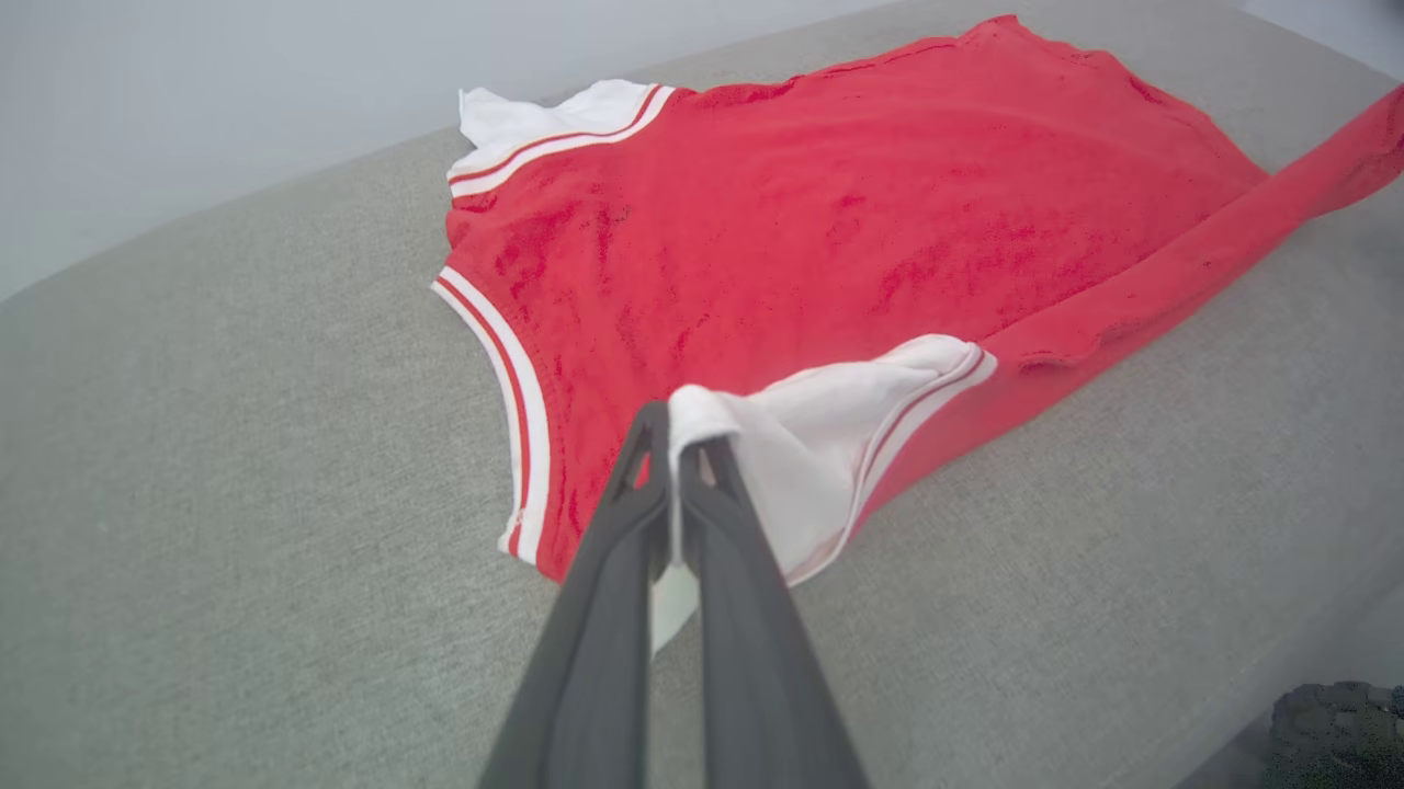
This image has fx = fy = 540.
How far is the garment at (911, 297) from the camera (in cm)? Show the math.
Real size: about 39.7 cm
Edge pixels: (490, 356), (1272, 247)
Size in pixels = sqrt((1272 - 490)^2 + (356 - 247)^2) = 790 px
Distance = focal length * real size / size in pixels = 540 * 39.7 / 790 = 27.1 cm
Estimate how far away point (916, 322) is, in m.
0.247
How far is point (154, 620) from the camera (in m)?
0.192
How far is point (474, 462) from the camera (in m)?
0.221
